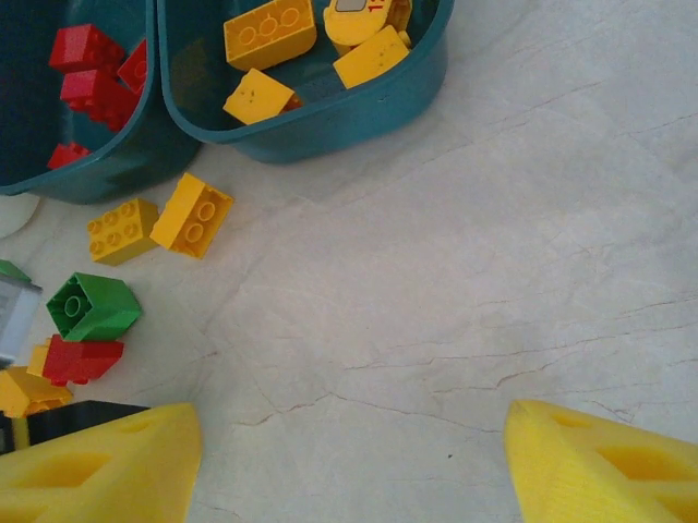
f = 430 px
To bring the yellow lego @ (277, 32) into the middle of the view after focusing on the yellow block @ (120, 234), should I tell the operator to pan left or right?
right
To move the green lego @ (93, 307) onto the spot of the yellow lego @ (277, 32) by the shortest path, which way does it go in the image, left or right?
right
Would the yellow lego @ (277, 32) have a smaller row number than the yellow block @ (120, 234) in an image array where row 0 is the top?
yes
Assuming x increases rightward, does the yellow block @ (120, 234) have a larger x-coordinate than the image's centre pixel?
no
